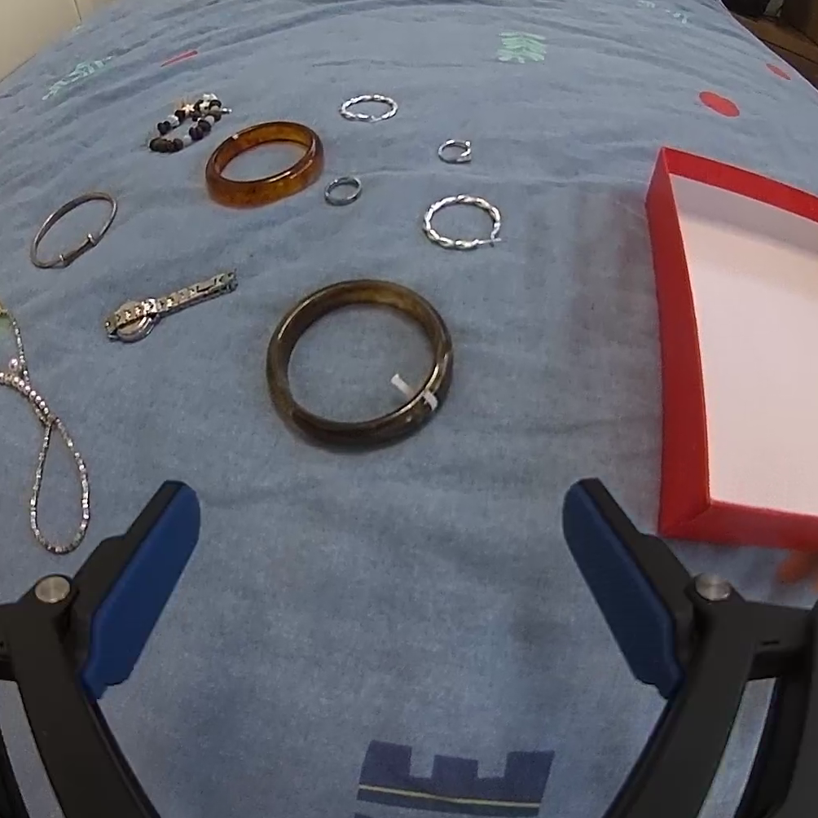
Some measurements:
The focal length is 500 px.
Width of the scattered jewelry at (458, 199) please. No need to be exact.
around 4 cm
